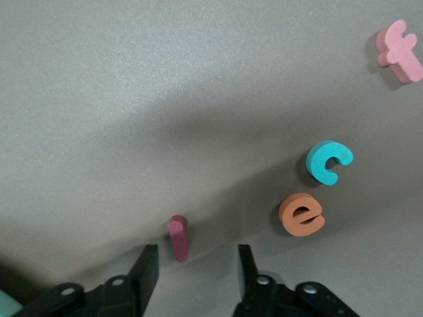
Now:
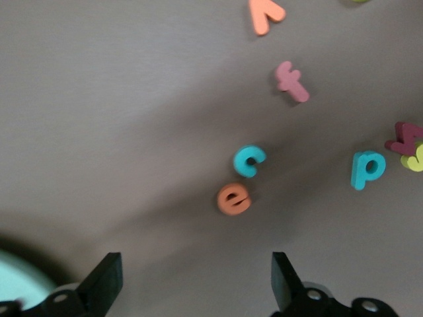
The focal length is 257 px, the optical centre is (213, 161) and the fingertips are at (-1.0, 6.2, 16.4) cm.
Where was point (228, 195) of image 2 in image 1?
[296, 209]
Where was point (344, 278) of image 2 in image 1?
out of view
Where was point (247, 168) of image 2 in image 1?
[326, 173]
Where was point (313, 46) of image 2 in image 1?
out of view
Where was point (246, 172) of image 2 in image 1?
[325, 178]
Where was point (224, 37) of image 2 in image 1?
out of view
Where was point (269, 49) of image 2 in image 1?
[371, 5]
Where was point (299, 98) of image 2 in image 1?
[410, 76]
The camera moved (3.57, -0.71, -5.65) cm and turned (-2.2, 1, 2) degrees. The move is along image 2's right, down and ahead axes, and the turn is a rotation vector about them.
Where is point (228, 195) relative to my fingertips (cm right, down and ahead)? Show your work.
Match in image 1: (296, 209)
Lens distortion: small
Without the rotation = (296, 209) rotated by (2.2, -1, -2) degrees = (292, 196)
Disparity in x = 292 − 228 = 64 px
Pixels from centre = 292 − 213 = 79 px
Depth = (focal length × move right − pixels from centre × move ahead) ÷ disparity = (257 × 3.57 − 79 × (-5.65)) ÷ 64 = (917.49 − (-446.35)) ÷ 64 = 1363.84 ÷ 64 = 21.3 cm
Right of the camera = (x − centre x) × depth ÷ focal length = (228 − 213) × 21.3 ÷ 257 = 1.2 cm
Down from the camera = (y − centre y) × depth ÷ focal length = (195 − 161) × 21.3 ÷ 257 = 2.8 cm
From the fingertips = (right, down, depth) − fingertips = (1.2, 2.8, 21.3) − (-1.0, 6.2, 16.4) = (2.2, -3.4, 4.9) cm
Is that point where the fingertips would close? no
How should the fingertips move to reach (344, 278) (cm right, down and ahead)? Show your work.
Match in image 1: out of view, so can't triangulate
Estimated depth ≈ 24.5 cm
Right of the camera ≈ 12.6 cm
Down from the camera ≈ 11.3 cm
From the fingertips = (right, down, depth) − fingertips = (12.6, 11.3, 24.5) − (-1.0, 6.2, 16.4) = (13.6, 5.1, 8.1) cm
Is that point where the fingertips would close? no
